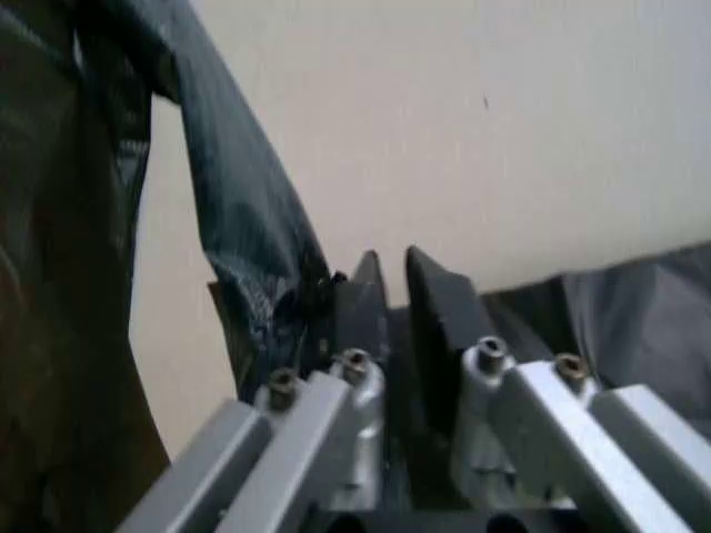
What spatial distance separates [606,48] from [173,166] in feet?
1.51

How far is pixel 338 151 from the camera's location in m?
0.35

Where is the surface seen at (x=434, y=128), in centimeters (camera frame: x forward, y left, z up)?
(30.6, -7.0, 8.9)

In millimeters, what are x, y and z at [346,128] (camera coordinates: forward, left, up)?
(349, 7, 102)

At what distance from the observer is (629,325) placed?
204 millimetres

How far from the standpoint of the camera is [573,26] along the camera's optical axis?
0.27 meters

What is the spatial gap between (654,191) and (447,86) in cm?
16.0

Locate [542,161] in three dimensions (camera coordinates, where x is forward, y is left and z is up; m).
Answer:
(0.263, -0.139, 0.059)

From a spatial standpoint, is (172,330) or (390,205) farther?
(172,330)

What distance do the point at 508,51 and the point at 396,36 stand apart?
0.10 metres

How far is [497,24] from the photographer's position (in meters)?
0.30

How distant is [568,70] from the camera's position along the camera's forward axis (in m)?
0.27

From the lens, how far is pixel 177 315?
16.21 inches

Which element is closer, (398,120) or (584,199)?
(584,199)

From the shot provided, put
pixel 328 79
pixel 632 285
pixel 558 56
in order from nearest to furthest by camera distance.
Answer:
pixel 632 285 < pixel 558 56 < pixel 328 79

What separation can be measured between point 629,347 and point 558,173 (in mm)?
102

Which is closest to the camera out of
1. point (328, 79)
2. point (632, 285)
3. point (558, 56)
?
point (632, 285)

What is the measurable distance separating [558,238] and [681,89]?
102mm

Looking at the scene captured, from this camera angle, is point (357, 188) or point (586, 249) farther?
point (357, 188)

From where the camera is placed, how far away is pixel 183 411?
1.249ft

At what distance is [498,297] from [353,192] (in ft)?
0.49

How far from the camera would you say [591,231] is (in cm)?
24.1

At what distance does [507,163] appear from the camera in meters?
0.27
